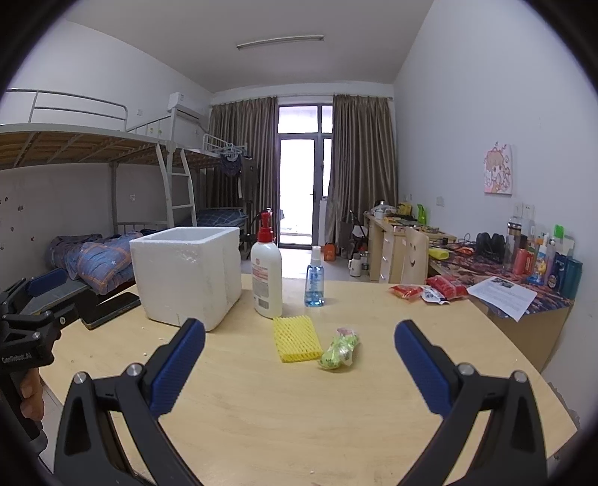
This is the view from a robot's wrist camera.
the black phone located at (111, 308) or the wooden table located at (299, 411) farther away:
the black phone
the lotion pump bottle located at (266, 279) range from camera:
40.2 centimetres
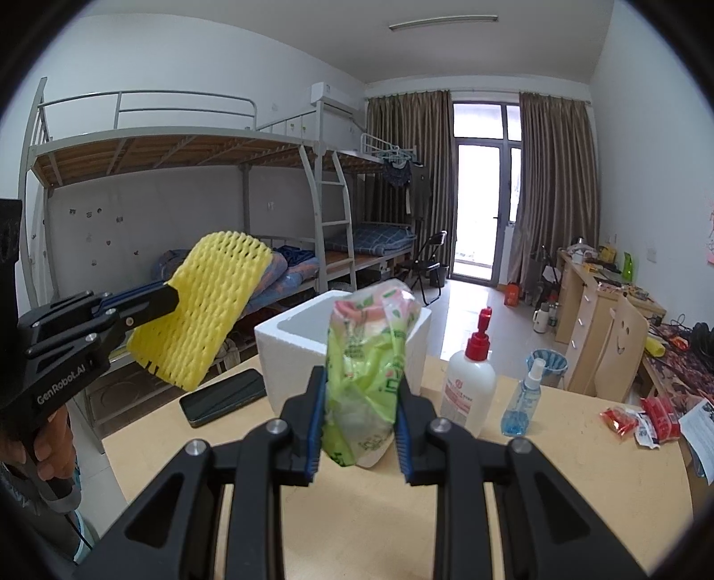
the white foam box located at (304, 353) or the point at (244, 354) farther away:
the point at (244, 354)
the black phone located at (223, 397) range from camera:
39.7 centimetres
